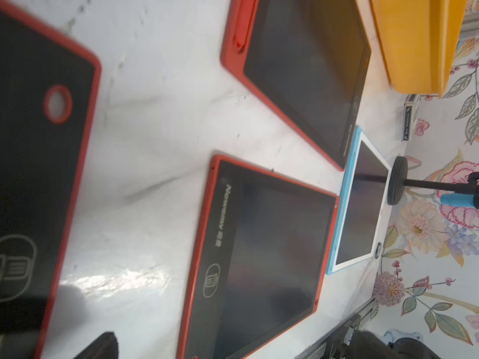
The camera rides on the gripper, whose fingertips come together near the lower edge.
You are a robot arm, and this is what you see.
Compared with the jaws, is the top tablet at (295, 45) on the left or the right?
Right.

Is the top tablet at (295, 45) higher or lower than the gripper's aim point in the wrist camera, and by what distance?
Up: 10.9 cm.

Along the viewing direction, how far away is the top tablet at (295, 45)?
About 17.4 cm.

